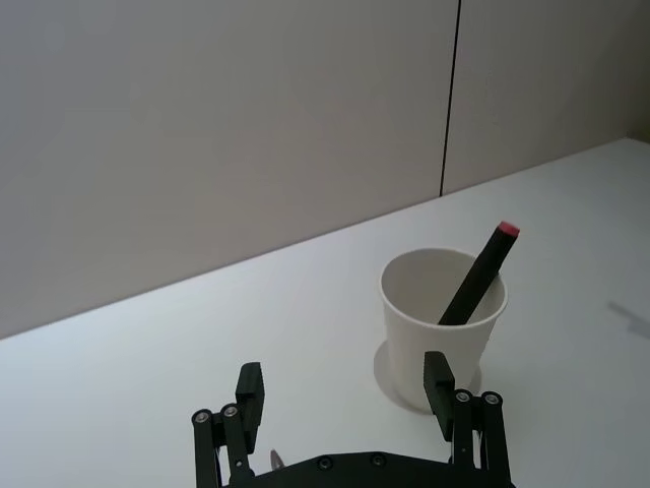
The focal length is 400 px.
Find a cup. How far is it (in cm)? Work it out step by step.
Location: (445, 330)
Edge pixels: (386, 334), (495, 322)
Size in pixels = √((495 − 386)² + (334 − 322)²) = 110 px
Actual size ≈ 7.6 cm
Depth = focal length × actual size ÷ size in pixels = 400 × 7.6 ÷ 110 = 27.6 cm
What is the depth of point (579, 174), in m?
0.66
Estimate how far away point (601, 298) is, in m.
0.43
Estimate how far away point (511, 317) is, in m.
0.41
